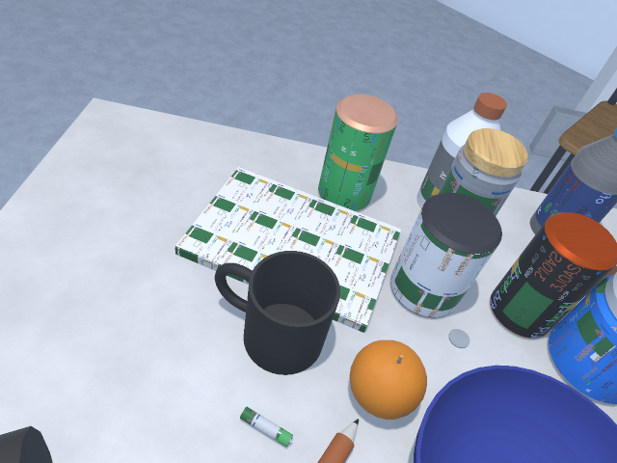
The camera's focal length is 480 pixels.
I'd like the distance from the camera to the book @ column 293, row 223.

53.0 centimeters

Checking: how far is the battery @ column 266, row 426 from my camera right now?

38.2 centimeters

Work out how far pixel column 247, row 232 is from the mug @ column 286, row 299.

9.1 centimeters

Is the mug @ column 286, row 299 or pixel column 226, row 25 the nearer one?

the mug @ column 286, row 299

